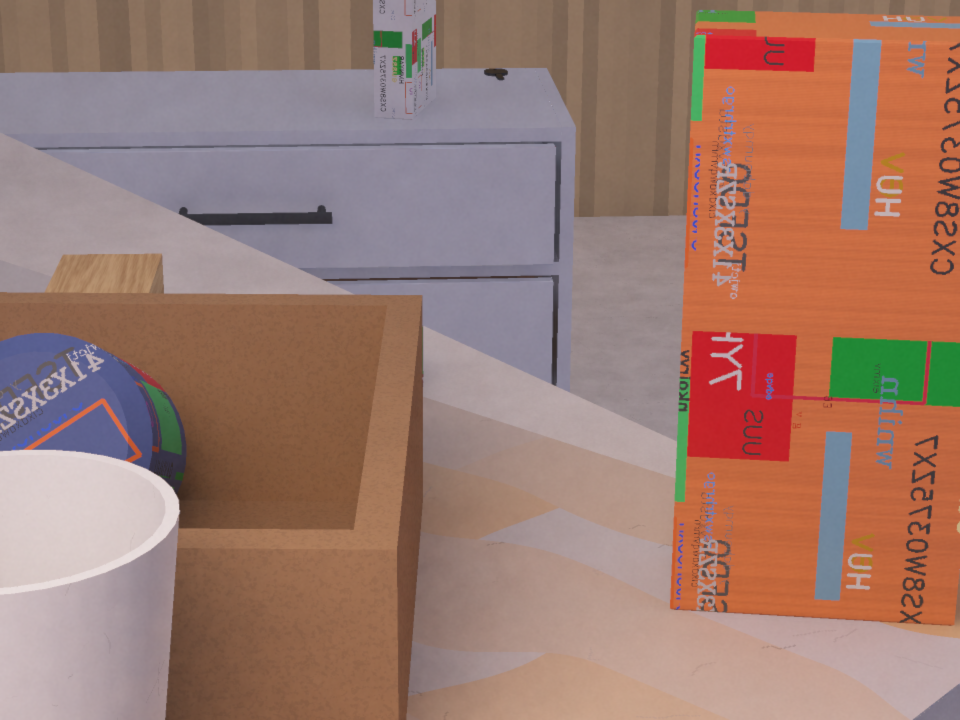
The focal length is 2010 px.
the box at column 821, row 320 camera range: 0.59 meters.
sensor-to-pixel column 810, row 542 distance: 0.62 meters.
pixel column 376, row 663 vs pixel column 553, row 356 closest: Pixel column 376, row 663.
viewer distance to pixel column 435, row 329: 1.95 meters.
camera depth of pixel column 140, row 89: 2.04 meters.
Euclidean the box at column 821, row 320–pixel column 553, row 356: 1.42 meters.
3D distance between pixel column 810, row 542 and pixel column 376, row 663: 0.17 meters.
